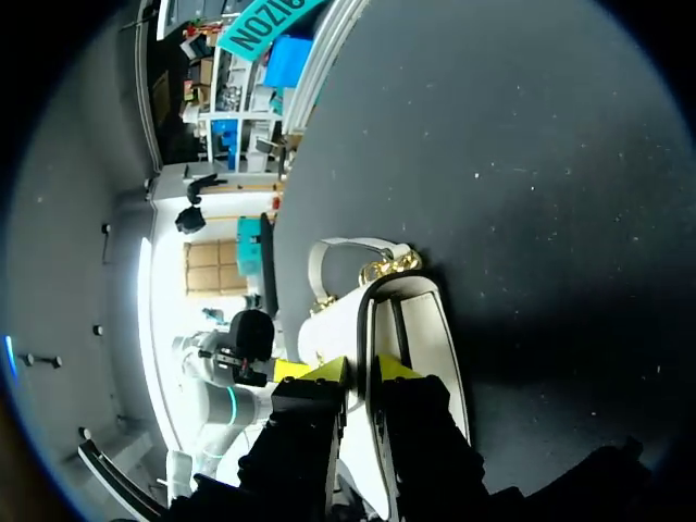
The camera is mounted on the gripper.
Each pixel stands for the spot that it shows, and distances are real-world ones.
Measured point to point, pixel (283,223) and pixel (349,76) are 43.0 centimeters apart.
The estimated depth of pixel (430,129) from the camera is 12.0 centimeters.
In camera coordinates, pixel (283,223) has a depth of 57.5 centimeters.
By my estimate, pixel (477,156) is 9.4 centimeters from the camera.
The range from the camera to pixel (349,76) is 20.7 centimeters.
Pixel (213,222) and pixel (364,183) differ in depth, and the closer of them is pixel (364,183).
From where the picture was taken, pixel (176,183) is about 258.0 centimeters away.
